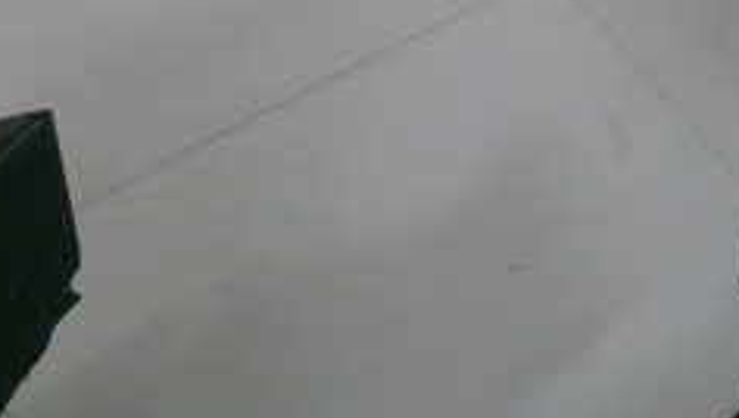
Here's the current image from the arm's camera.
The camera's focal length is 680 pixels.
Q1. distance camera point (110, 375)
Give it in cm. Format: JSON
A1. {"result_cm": 12.0}

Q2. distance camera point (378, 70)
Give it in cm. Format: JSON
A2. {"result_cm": 15.6}

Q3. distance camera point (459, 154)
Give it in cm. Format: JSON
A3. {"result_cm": 15.0}

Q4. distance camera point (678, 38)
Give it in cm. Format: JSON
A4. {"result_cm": 17.3}

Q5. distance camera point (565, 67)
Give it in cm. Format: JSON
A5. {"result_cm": 16.4}

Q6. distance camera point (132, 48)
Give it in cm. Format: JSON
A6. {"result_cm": 14.9}

